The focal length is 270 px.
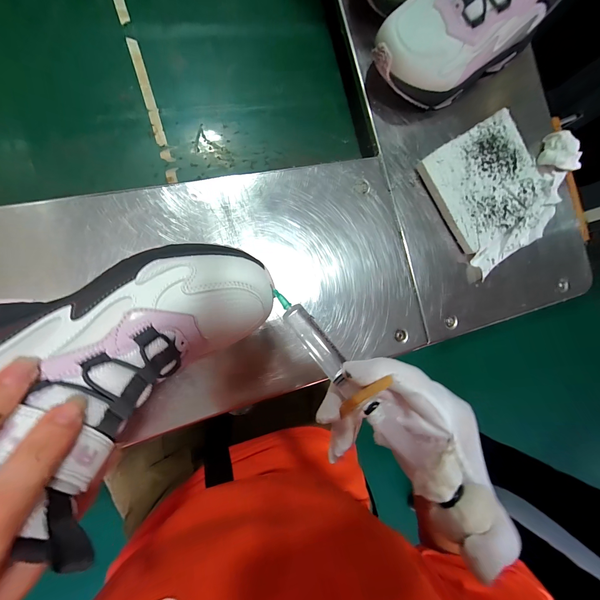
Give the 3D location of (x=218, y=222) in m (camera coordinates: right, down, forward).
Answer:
(-0.085, -0.081, 0.286)

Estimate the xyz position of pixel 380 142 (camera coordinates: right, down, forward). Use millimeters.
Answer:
(98, -192, 336)

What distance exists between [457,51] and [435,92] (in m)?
0.038

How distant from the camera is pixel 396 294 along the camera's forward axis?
326 mm

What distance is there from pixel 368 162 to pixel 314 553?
37.1 centimetres

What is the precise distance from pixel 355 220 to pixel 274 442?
0.295 meters

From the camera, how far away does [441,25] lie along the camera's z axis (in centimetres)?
28.6

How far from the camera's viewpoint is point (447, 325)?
1.120ft

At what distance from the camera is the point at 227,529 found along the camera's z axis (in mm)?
211

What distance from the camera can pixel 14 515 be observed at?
0.099 meters

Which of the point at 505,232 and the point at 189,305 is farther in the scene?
the point at 505,232

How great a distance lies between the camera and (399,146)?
34.1 cm

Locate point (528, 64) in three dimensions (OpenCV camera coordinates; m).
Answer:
(0.318, -0.328, 0.383)

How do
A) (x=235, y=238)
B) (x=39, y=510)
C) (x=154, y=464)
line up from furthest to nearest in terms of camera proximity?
(x=154, y=464) > (x=235, y=238) > (x=39, y=510)

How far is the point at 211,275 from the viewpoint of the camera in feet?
0.593

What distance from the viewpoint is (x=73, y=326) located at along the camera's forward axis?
0.515 feet

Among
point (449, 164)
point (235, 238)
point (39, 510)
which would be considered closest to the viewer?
point (39, 510)

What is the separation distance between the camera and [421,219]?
0.339 meters

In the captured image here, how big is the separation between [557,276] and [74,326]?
55.3 centimetres

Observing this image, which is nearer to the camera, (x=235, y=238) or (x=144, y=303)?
(x=144, y=303)

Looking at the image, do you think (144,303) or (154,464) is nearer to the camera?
(144,303)

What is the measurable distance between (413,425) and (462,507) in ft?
0.163

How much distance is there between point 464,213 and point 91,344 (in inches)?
15.25
